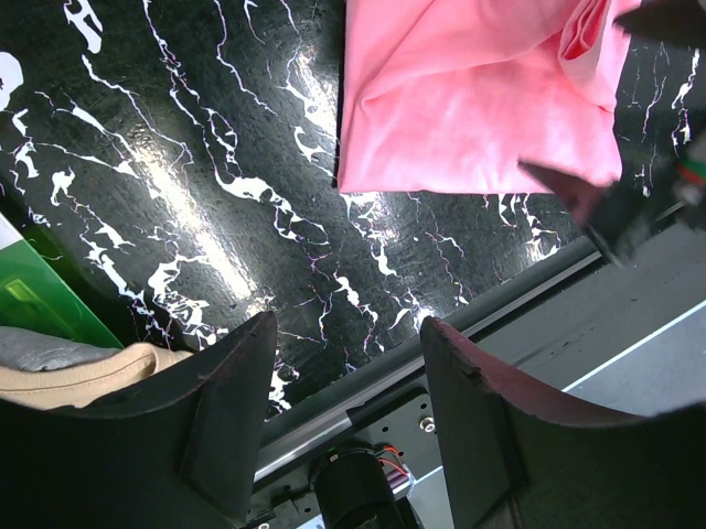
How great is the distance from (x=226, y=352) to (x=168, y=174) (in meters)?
0.190

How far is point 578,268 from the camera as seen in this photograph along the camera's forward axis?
39.7 cm

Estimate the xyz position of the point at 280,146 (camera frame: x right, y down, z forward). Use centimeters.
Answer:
(-4.6, -7.7, 27.0)

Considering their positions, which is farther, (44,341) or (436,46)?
(436,46)

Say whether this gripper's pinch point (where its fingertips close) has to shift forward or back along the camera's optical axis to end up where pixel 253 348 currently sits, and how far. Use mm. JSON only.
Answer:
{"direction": "back", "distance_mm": 37}

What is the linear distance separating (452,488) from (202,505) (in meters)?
0.059

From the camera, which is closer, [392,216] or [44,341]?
[44,341]

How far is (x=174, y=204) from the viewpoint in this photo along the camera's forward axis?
26.4cm

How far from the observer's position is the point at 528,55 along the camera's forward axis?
0.911ft

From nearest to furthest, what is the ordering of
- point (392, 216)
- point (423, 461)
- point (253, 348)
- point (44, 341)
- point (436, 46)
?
point (253, 348) < point (44, 341) < point (436, 46) < point (392, 216) < point (423, 461)

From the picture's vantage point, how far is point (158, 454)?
0.060 meters

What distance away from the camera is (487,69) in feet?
0.914

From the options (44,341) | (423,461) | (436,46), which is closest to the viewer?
(44,341)

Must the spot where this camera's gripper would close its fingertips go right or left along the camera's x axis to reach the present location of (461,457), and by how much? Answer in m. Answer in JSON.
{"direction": "right", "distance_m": 0.026}

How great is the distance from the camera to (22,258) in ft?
0.779

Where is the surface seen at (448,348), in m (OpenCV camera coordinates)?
(0.024, 0.021, 0.111)

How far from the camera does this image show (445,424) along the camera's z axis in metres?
0.114

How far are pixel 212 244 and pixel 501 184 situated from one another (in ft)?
0.679

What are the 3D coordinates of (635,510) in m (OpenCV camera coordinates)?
(0.029, 0.025, 0.043)

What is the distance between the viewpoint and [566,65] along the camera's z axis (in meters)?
0.241

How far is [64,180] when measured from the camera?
241 mm

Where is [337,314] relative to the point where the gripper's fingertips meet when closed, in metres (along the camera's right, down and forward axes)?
(-0.012, 0.016, 0.183)

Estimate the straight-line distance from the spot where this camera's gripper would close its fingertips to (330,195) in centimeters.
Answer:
16.0

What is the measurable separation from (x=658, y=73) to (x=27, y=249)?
0.453 m

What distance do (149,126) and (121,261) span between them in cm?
8.6

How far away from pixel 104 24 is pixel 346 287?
0.704 feet

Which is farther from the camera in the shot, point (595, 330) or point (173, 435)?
point (595, 330)
